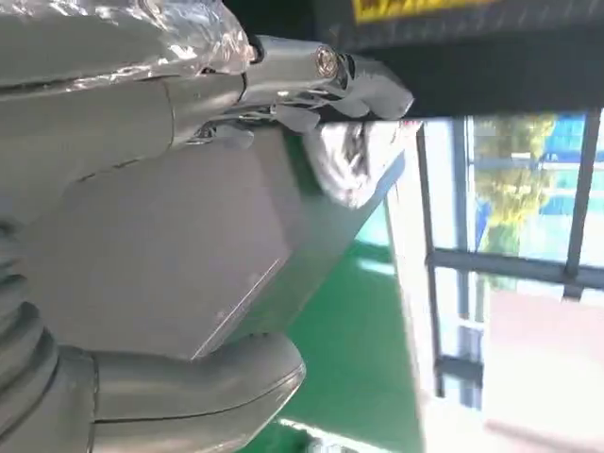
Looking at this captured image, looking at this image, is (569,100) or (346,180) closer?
(569,100)

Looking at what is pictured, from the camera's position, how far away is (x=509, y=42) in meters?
0.221

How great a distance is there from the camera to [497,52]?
0.226 m

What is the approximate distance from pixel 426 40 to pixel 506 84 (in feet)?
0.171

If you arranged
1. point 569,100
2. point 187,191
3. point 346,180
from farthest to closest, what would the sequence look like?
point 346,180 → point 187,191 → point 569,100

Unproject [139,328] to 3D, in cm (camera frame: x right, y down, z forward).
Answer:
(-11.6, 7.3, 28.9)

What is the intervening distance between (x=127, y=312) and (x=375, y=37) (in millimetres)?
244

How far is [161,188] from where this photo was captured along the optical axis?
11.57 inches

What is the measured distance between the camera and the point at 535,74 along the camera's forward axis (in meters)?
0.223

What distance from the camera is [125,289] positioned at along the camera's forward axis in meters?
0.276

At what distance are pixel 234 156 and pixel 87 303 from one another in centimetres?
16.9

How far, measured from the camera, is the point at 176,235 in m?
0.310

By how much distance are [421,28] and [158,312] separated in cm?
25.9

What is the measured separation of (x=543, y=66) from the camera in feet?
0.718

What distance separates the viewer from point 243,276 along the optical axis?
38.6 cm

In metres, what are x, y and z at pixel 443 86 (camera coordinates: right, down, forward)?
(0.086, -0.085, 0.252)

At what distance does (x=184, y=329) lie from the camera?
1.072ft

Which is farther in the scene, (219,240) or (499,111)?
(219,240)

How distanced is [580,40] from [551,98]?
31 millimetres

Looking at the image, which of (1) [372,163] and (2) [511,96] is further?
(1) [372,163]

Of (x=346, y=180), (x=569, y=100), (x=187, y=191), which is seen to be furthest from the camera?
(x=346, y=180)

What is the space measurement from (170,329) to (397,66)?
0.249m

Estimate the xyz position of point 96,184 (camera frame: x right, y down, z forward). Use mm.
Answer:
(-128, -26, 251)
